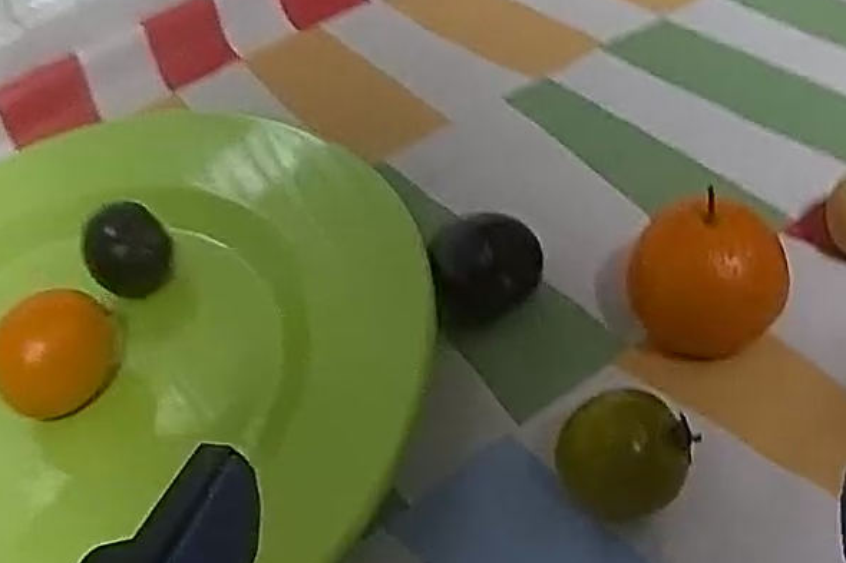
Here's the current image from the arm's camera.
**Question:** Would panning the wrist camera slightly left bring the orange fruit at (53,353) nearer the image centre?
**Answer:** yes

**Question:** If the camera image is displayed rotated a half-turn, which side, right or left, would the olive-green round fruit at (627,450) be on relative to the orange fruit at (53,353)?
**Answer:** left

